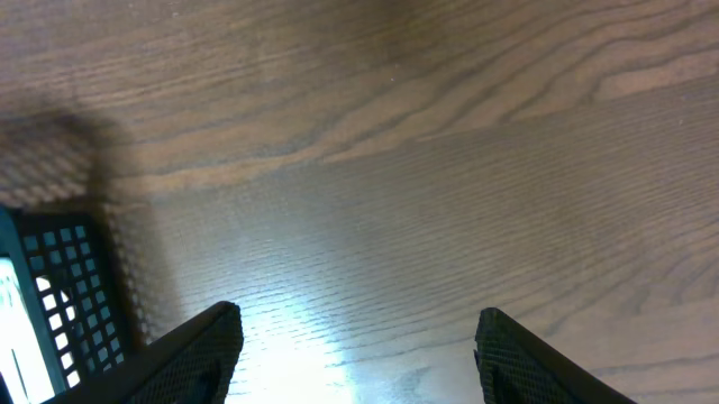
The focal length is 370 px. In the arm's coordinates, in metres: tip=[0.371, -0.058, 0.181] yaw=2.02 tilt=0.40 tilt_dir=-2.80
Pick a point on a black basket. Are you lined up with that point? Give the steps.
Black basket: at (51, 242)
Where the gripper would land: (345, 236)
Offset right in the image ~ -0.184 m
Offset up in the image ~ 0.002 m
Image right, in the arm's axes = (cos(yaw), sin(yaw)) = (cos(2.02), sin(2.02)) = (-0.434, 0.901)
Image up, in the arm's axes = (-sin(yaw), cos(yaw)) = (-0.901, -0.434)
Move = offset right * image right + offset up * image up = -0.184 * (-0.434, 0.901) + 0.002 * (-0.901, -0.434) = (0.078, -0.167) m
Goal = tip + move = (0.371, -0.058) + (0.078, -0.167) = (0.449, -0.225) m
Length of the move = sqrt(0.078**2 + (-0.167)**2) = 0.184 m
Lined up (within 0.02 m)? 0.184 >= 0.02, so no
